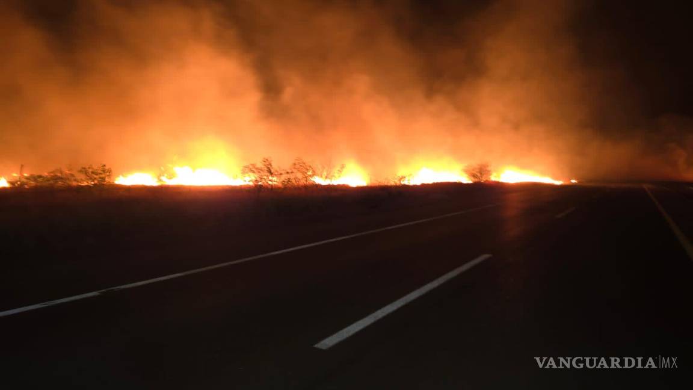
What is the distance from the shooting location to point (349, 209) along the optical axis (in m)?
15.9

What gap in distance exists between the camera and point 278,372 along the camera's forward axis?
3.17m

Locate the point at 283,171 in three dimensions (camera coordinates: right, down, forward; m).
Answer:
(-3.00, -1.13, 20.17)

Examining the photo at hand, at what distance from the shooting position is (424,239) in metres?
9.21

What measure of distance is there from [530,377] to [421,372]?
818 millimetres

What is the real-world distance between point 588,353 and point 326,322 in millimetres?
2325

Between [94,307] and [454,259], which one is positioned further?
[454,259]

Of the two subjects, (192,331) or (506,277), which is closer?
(192,331)

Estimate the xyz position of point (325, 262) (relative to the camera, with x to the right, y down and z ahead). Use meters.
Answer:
(-0.33, 1.09, 6.82)

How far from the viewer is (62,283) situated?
5.55 metres

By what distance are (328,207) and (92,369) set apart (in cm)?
1286

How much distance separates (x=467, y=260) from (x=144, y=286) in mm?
4882

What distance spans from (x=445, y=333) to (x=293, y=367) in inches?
58.6

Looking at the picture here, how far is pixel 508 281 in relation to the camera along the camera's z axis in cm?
578

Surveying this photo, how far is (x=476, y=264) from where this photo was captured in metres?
6.79

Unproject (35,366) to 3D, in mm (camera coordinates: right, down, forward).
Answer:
(-2356, 1303, 3207)

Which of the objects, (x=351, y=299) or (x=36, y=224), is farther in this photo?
(x=36, y=224)

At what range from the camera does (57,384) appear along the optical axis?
2.97m

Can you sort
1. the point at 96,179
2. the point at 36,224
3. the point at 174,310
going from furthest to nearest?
the point at 96,179 > the point at 36,224 > the point at 174,310

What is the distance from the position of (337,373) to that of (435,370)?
746mm

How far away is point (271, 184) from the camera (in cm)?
1912

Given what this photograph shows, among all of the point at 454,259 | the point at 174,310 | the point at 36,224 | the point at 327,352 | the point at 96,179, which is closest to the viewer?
the point at 327,352

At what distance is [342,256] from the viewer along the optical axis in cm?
737
